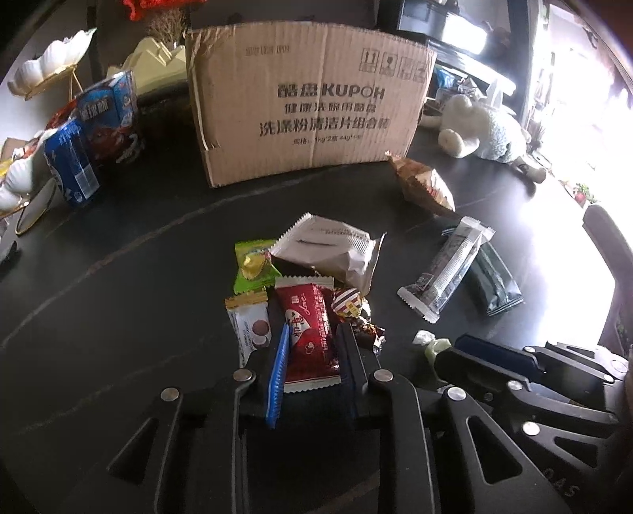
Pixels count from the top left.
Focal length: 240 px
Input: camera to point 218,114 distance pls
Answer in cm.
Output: Looks like 15.0 centimetres.
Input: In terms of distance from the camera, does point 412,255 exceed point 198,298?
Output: yep
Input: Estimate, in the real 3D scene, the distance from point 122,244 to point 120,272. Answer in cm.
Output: Looks like 3.3 centimetres.
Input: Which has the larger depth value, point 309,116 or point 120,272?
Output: It would be point 309,116.
